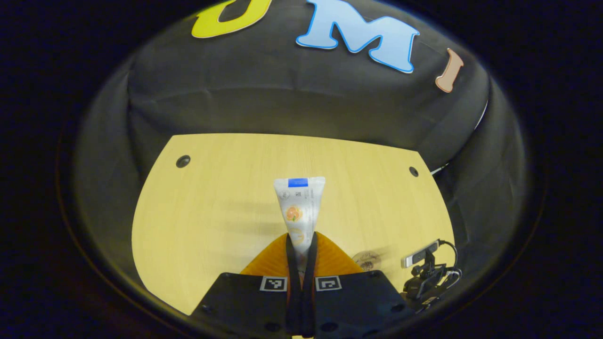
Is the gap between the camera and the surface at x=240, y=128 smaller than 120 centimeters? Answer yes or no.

Yes

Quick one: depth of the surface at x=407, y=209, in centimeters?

Approximately 42.2 centimeters

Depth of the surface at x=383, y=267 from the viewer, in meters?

Approximately 0.289 meters

